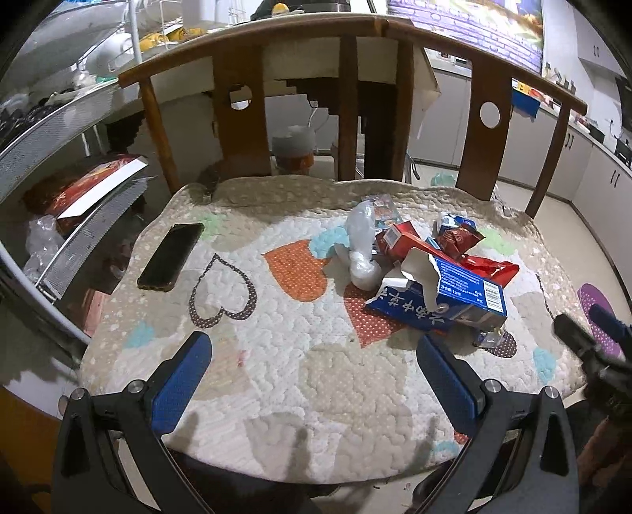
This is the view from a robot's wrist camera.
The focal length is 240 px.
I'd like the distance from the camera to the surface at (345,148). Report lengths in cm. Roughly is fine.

36

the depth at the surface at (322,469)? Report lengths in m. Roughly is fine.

0.17

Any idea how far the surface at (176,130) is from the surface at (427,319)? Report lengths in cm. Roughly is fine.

55

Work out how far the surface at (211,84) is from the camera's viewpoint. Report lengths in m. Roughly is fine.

0.32

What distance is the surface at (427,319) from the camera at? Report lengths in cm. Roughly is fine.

26

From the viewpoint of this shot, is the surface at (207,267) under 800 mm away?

Yes

